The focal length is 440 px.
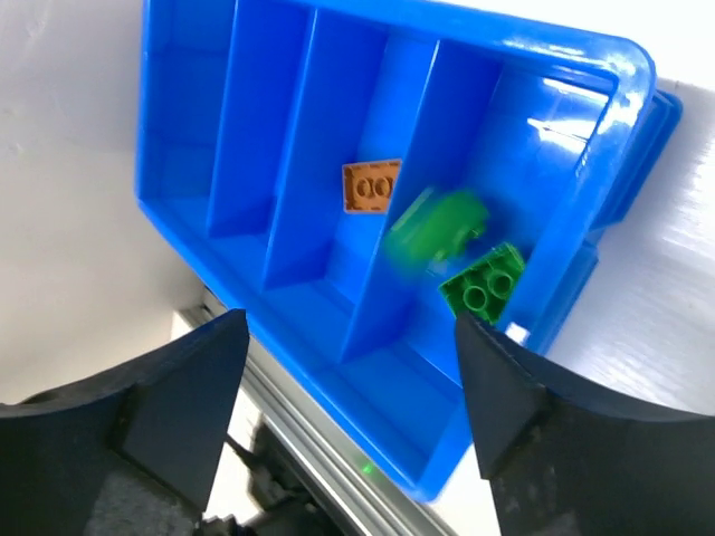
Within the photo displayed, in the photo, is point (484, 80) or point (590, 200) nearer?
point (590, 200)

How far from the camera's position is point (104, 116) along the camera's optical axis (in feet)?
1.281

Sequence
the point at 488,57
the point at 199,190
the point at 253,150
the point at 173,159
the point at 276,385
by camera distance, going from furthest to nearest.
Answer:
the point at 276,385, the point at 199,190, the point at 173,159, the point at 253,150, the point at 488,57

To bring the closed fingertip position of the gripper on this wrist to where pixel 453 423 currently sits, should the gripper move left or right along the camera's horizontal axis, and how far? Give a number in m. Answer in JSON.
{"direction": "right", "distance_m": 0.041}

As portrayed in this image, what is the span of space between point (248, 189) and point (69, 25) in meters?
0.192

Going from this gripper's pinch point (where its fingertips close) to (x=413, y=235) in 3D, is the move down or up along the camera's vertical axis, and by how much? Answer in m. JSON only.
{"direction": "up", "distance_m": 0.034}

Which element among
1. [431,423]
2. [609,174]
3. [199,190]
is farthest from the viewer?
[199,190]

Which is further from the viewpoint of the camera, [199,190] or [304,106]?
[199,190]

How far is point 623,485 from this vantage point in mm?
56

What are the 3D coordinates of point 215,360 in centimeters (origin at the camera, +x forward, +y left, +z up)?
(11.7, 4.1, -2.6)

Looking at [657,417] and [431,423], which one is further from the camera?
[431,423]

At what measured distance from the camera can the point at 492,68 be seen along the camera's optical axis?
0.698 ft

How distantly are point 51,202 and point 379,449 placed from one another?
1.233ft

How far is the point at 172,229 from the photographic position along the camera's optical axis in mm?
344

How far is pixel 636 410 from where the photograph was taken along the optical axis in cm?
6.6

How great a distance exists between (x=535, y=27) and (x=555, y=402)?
11.6 centimetres

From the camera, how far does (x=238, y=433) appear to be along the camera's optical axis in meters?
0.475

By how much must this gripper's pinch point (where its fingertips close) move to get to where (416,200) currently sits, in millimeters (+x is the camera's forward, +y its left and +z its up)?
(76, -31, 52)

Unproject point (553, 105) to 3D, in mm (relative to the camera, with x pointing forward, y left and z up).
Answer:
(209, -89, 76)

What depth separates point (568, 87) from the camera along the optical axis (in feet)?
0.666

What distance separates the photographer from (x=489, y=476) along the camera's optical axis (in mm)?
106

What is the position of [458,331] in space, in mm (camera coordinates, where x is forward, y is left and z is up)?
(144, -30, -22)

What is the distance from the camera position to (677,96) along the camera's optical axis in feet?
0.589

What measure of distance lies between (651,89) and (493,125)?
117mm

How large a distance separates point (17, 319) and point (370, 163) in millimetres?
394

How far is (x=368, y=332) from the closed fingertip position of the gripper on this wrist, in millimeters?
112

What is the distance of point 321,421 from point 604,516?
0.352 meters
